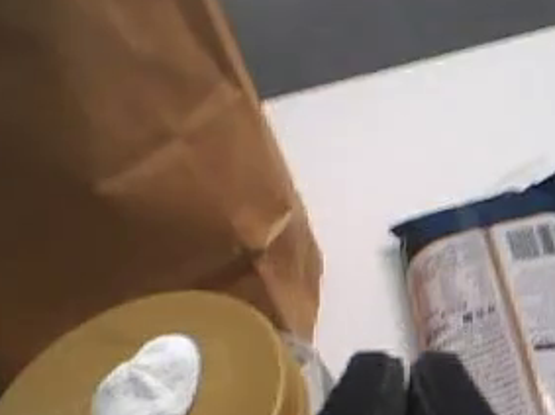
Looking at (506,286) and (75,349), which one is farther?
(506,286)

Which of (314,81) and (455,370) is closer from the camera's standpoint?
(455,370)

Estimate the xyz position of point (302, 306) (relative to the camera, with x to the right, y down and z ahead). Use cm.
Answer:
(1.3, 5.0, 48.5)

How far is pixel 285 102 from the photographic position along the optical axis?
670 millimetres

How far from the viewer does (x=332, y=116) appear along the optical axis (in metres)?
0.639

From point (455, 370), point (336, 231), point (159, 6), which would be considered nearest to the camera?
point (455, 370)

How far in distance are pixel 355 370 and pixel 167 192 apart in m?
0.319

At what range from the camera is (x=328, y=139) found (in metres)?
0.619

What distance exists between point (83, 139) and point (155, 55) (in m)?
0.046

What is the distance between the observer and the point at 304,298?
48.8 centimetres

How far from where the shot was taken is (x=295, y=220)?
478mm

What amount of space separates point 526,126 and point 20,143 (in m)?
0.299

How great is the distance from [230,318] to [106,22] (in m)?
0.156

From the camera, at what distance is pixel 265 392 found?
0.868 feet

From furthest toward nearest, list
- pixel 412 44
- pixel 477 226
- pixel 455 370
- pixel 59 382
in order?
pixel 412 44
pixel 477 226
pixel 59 382
pixel 455 370

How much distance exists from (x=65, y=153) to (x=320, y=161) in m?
0.232

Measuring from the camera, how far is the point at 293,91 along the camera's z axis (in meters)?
0.952

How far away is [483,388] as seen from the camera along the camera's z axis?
1.312 feet

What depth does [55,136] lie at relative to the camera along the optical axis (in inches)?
15.66

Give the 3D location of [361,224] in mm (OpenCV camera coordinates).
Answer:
(48, 9, 546)

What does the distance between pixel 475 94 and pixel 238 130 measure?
0.220 m

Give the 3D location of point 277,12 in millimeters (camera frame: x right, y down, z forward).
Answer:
(0, -180, 898)

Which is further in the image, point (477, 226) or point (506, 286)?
point (477, 226)
